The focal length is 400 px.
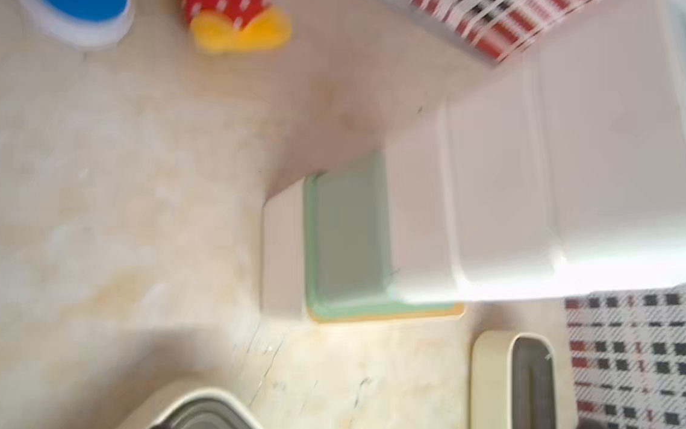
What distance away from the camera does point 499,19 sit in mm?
745

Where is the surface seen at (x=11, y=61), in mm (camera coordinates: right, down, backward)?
(-266, -115, -350)

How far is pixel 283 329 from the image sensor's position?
1.428 ft

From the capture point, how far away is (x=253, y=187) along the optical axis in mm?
446

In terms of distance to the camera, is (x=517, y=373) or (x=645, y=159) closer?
(x=645, y=159)

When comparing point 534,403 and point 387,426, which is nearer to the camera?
point 387,426

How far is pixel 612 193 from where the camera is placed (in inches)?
6.43

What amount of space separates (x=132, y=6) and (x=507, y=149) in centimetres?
37.5

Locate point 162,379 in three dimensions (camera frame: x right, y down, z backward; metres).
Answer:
(-0.155, 0.134, -0.366)

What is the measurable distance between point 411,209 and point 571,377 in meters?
0.68

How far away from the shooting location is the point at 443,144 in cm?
24.5

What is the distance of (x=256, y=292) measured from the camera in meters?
0.43

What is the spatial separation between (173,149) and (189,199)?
4.8cm

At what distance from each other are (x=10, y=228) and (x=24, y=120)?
8.2 centimetres

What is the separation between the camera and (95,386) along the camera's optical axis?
0.34 metres

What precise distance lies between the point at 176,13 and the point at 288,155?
0.17m

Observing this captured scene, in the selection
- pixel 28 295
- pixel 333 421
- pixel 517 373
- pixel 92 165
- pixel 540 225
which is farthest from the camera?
pixel 517 373

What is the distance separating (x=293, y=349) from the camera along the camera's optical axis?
436mm

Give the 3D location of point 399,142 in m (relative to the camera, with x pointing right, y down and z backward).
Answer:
(0.040, -0.047, -0.280)

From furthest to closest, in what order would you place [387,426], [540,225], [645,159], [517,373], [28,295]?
[517,373]
[387,426]
[28,295]
[540,225]
[645,159]

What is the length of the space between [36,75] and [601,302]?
0.91 meters

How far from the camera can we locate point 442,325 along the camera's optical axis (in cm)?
56.5

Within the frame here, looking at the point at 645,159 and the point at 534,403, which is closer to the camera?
the point at 645,159
